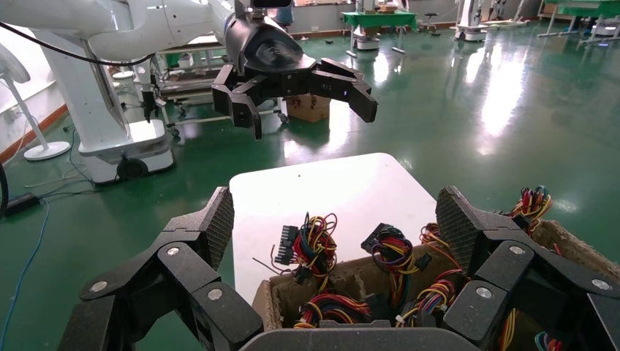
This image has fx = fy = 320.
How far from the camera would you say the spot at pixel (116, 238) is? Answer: 1.69 m
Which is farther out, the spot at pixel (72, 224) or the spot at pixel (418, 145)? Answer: the spot at pixel (418, 145)
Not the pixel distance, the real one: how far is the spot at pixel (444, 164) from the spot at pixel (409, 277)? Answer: 2.11 m
